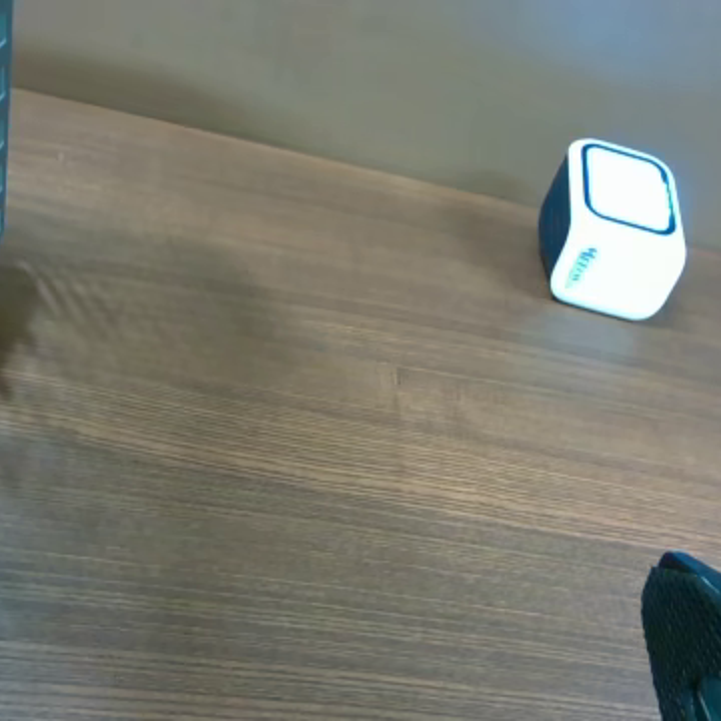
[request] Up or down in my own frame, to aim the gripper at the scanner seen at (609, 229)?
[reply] down
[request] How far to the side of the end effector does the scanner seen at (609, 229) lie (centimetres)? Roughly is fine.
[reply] right: 21cm
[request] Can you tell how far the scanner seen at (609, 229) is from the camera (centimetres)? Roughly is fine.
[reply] ~46cm
